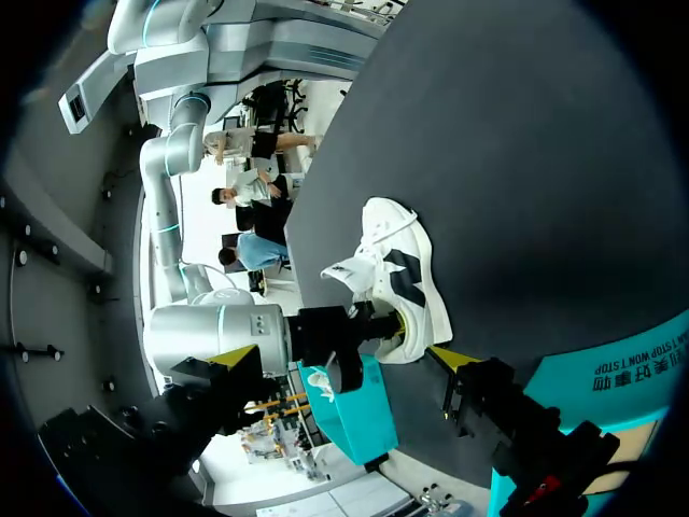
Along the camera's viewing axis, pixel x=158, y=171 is forty-two centimetres out.
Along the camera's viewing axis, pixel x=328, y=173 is sixty-four centimetres out.
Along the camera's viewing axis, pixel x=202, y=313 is twenty-three centimetres out.
